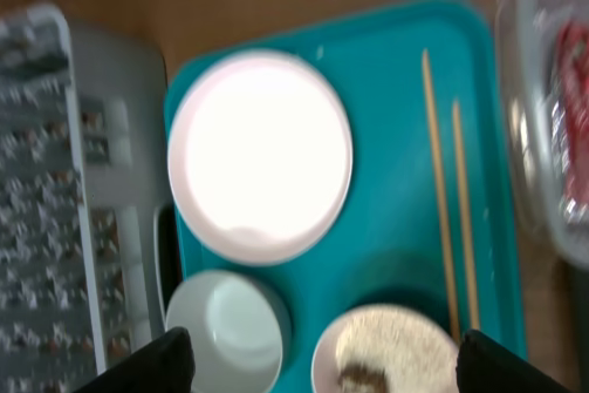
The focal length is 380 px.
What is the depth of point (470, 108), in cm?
29.5
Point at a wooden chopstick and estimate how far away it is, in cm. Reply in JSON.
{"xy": [426, 59], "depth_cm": 30.4}
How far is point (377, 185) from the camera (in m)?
0.32
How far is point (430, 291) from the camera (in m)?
0.31
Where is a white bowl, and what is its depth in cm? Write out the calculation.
Location: (260, 150)
Edges: (259, 51), (259, 263)
Size in the image = 263 − 51 = 212 px
Physical size ≈ 18.5 cm
Distance from the camera = focal length × physical size / size in the image = 380 × 18.5 / 212 = 33.2 cm
